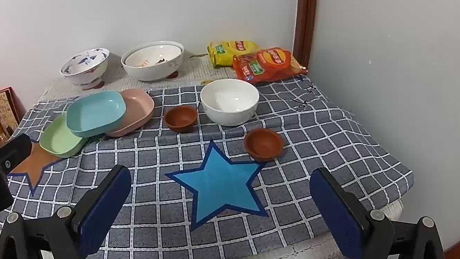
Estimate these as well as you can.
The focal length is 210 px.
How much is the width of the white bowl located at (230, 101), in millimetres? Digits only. 118
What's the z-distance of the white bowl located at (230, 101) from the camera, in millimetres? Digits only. 485
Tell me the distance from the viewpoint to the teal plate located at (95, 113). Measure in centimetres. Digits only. 44.0
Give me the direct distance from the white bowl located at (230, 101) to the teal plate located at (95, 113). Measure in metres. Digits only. 0.319
